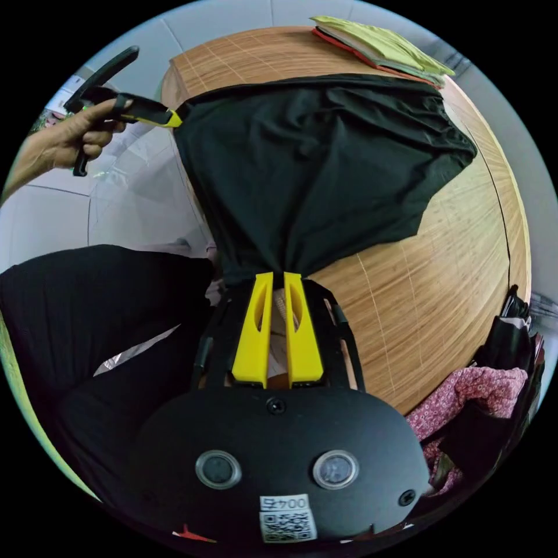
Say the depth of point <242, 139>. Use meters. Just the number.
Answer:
0.145
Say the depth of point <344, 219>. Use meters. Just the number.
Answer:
0.162
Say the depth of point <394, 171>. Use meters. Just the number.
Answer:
0.150
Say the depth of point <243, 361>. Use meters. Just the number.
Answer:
0.063
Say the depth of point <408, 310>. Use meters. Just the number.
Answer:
0.181
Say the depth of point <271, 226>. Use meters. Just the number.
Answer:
0.166
